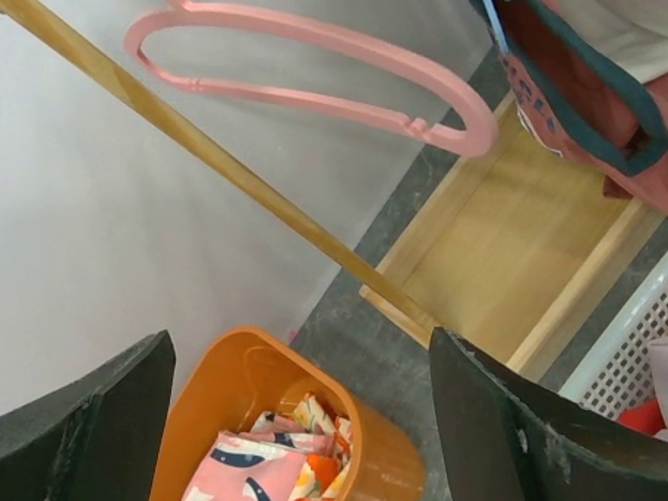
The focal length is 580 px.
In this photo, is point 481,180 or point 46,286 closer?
point 46,286

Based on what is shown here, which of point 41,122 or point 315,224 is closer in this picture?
point 315,224

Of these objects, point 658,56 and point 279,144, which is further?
point 279,144

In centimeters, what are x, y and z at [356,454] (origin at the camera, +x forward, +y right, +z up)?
(50.4, 2.0, -18.1)

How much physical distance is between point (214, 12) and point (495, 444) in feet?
1.103

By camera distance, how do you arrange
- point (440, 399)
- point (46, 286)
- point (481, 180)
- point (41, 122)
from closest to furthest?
1. point (440, 399)
2. point (41, 122)
3. point (46, 286)
4. point (481, 180)

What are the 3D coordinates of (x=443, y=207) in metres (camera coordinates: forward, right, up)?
(0.756, 0.141, 0.056)

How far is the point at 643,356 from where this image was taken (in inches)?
19.84

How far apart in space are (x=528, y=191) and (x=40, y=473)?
0.714 metres

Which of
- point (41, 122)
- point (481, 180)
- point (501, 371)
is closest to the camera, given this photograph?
point (501, 371)

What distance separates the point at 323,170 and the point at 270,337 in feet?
0.887

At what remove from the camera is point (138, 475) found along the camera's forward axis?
115 millimetres

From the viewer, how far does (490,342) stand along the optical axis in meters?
0.659

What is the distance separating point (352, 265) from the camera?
529 mm

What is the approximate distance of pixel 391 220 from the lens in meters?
0.843

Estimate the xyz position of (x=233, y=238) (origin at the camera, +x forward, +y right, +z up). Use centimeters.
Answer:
(75.4, -13.3, 1.6)

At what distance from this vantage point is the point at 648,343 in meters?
0.462

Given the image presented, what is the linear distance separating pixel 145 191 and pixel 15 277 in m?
0.171

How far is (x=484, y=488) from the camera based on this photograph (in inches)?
4.09

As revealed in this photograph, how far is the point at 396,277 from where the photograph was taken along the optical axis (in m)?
0.760

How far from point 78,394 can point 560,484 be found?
7.7 cm

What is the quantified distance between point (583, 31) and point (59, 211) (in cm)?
61.0

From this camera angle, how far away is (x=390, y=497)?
567mm
